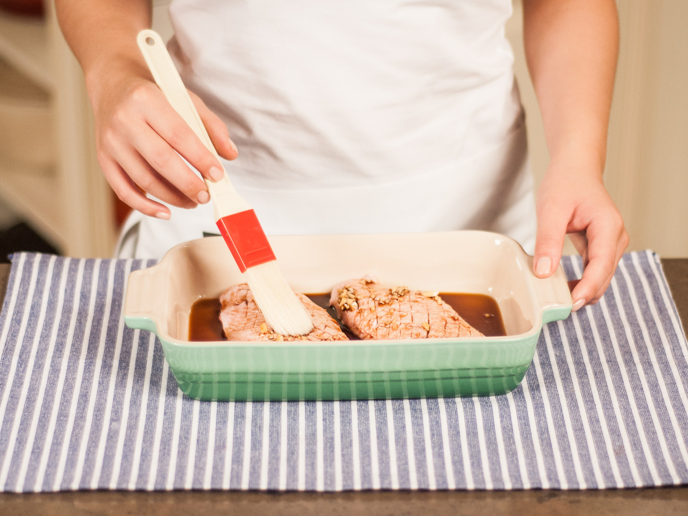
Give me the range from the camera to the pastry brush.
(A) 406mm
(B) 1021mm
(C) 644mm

(C) 644mm

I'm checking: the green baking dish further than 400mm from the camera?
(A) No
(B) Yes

(B) Yes

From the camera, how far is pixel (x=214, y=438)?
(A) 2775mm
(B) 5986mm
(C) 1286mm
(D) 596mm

(D) 596mm

